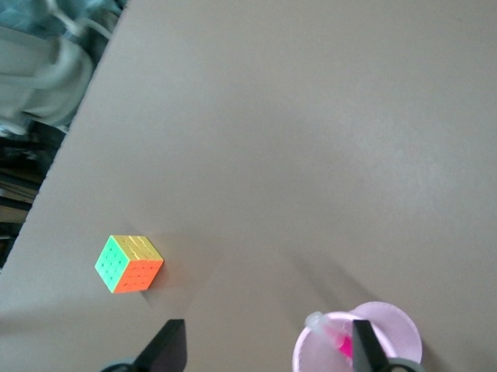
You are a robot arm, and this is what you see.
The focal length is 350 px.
**Does the colour cube at pixel (x=129, y=264) fit in 10cm of space side to side? Reply YES or NO.**
YES.

**Find the distance between the colour cube at pixel (x=129, y=264) and the camera. [cm] Answer in a sentence.**
The colour cube at pixel (x=129, y=264) has a depth from the camera of 47.3cm.

**In three-dimensional space, how far apart are the colour cube at pixel (x=129, y=264) and the pink marker at pixel (x=319, y=323), in cm? Answer in a sentence.**
The estimated distance from the pink marker at pixel (x=319, y=323) to the colour cube at pixel (x=129, y=264) is 31.2cm.

